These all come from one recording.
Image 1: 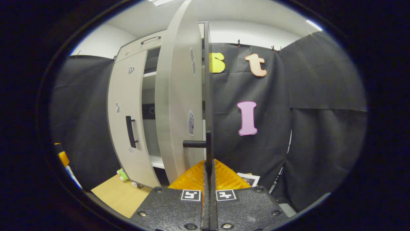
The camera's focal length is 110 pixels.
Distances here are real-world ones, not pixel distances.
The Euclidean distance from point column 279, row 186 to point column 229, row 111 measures 92.6 centimeters.
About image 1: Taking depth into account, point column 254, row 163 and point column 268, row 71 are 72.5 centimeters apart.
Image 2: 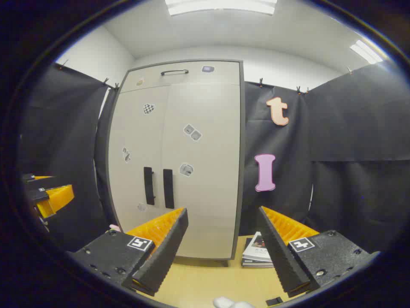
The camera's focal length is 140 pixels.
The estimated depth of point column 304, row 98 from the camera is 91.8 centimeters.
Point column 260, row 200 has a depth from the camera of 87.2 centimeters.
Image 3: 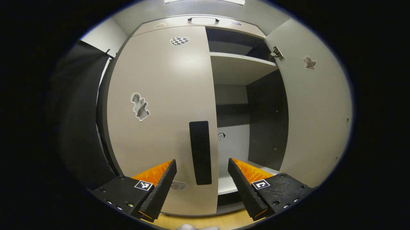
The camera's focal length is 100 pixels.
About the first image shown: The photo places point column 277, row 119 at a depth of 57.7 centimeters.
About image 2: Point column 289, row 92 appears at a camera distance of 92.8 centimeters.
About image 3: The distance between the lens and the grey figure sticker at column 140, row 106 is 18.1 centimeters.
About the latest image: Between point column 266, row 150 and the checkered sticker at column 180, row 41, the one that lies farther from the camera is point column 266, row 150.
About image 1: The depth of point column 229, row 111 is 61.3 centimeters.
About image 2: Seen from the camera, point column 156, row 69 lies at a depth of 47.0 centimeters.
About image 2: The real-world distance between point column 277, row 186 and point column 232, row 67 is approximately 89.6 centimeters.
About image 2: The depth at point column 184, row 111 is 45.0 centimeters.
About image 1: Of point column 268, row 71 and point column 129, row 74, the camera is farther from point column 268, row 71.
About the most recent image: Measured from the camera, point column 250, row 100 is 50.3 centimeters away.
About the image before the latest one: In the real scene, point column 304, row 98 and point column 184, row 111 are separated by 115.8 centimeters, point to point.
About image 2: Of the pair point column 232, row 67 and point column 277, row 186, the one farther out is point column 277, row 186.
